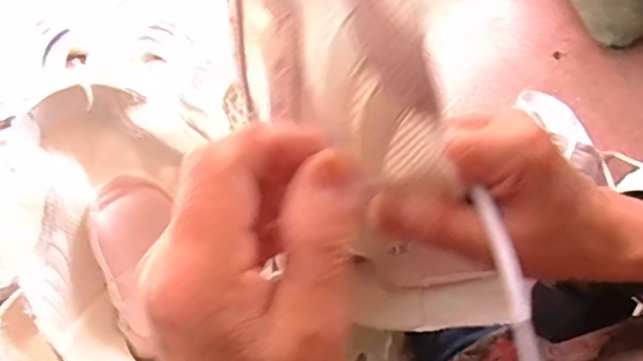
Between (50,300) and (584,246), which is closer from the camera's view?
(584,246)

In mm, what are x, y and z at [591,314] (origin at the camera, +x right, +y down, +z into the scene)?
(153, 76, 293)

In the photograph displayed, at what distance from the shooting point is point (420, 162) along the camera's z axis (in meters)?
0.214

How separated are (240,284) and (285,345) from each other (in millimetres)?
22

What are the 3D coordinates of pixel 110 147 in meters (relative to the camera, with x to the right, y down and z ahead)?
(-0.145, -0.021, 0.393)

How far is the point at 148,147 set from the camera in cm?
40.1

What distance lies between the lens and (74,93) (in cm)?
36.3

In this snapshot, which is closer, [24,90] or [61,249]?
[61,249]

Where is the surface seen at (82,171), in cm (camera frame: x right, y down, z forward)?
(-16.2, -0.5, 38.7)

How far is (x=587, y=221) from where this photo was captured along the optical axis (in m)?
0.221

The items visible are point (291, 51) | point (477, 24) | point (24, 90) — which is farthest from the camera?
point (477, 24)

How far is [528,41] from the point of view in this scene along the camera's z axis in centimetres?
122.5

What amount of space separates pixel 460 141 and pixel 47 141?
0.278m

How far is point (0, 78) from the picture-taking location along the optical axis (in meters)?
1.082

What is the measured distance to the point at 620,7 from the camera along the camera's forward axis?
114.8 centimetres

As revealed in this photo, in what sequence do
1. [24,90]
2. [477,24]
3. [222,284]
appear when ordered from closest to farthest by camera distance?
[222,284] → [24,90] → [477,24]

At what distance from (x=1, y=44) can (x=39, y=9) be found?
0.094 metres

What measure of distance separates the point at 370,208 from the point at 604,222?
0.337 feet

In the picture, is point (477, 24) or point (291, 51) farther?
point (477, 24)

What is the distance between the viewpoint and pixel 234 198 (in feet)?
0.502

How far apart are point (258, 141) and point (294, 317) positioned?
0.051 m

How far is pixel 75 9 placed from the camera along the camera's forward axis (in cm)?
108.5

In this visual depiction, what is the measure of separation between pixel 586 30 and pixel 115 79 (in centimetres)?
99.3
